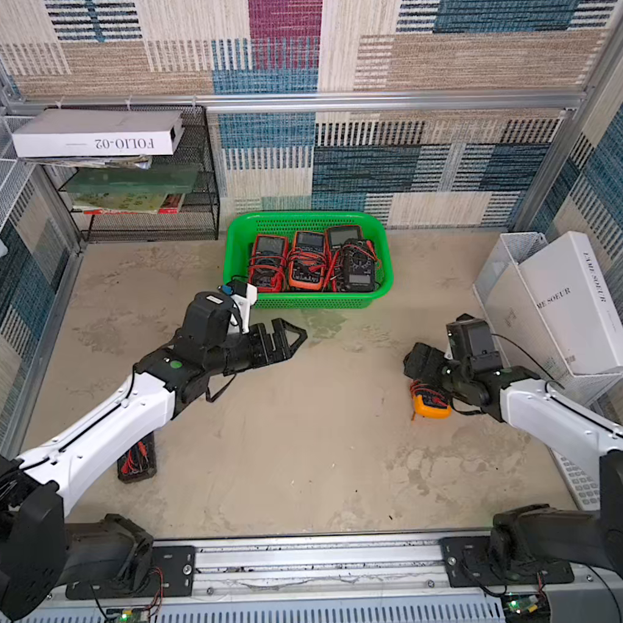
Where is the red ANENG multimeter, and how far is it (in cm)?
(339, 236), 108.5 cm
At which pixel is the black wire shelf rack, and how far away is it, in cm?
(202, 213), 103.4 cm
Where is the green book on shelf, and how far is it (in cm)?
(110, 188), 95.5 cm
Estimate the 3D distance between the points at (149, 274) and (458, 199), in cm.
81.9
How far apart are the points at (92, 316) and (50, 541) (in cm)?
71.4
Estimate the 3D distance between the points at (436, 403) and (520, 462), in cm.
18.3
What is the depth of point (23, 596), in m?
0.412
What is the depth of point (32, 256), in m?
1.068
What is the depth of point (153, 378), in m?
0.579
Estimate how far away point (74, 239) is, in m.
1.232
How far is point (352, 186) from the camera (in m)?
1.167
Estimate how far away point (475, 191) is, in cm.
118.7
